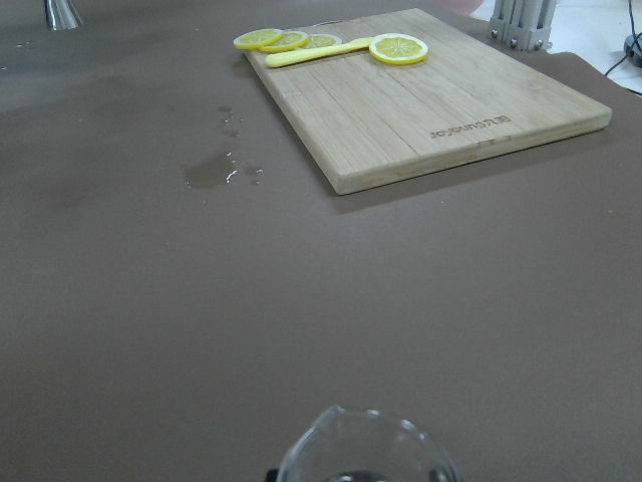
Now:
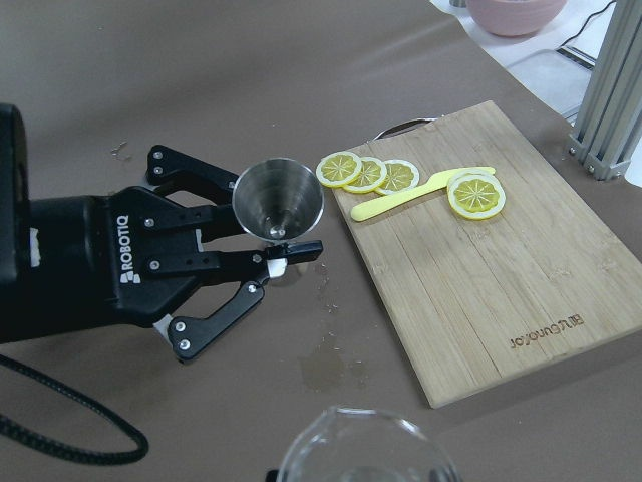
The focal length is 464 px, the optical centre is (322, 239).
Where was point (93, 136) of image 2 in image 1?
[0, 39]
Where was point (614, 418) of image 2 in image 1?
[551, 195]
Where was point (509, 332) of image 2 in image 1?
[429, 128]
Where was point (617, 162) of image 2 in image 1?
[537, 28]
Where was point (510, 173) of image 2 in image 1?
[433, 42]
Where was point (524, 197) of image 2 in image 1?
[447, 53]
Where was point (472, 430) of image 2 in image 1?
[385, 209]
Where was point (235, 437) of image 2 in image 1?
[81, 226]
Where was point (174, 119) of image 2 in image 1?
[92, 29]
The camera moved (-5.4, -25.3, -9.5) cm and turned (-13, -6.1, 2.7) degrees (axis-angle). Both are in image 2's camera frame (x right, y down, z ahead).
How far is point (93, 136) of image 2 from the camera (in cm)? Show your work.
In image 1: (0, 39)
Lens distortion: small
With the camera's turn undone = (0, 39) rotated by (13, 6.1, -2.7) degrees = (22, -65)
Shift in y = -65 - 136 = -201 px
Pixels from centre = -65 - 239 = -304 px
Depth = (focal length × move down - pixels from centre × move ahead) / shift = (464 × (-25.3) - (-304) × (-9.5)) / (-201) = (-11739.2 - 2888) / (-201) = -14627.2 / (-201) = 72.8 cm
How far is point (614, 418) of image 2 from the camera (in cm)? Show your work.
In image 1: (551, 195)
Lens distortion: small
With the camera's turn undone = (551, 195) rotated by (13, 6.1, -2.7) degrees = (626, 64)
Shift in y = 64 - 418 = -354 px
Pixels from centre = 64 - 239 = -175 px
Depth = (focal length × move down - pixels from centre × move ahead) / shift = (464 × (-25.3) - (-175) × (-9.5)) / (-354) = (-11739.2 - 1662.5) / (-354) = -13401.7 / (-354) = 37.9 cm
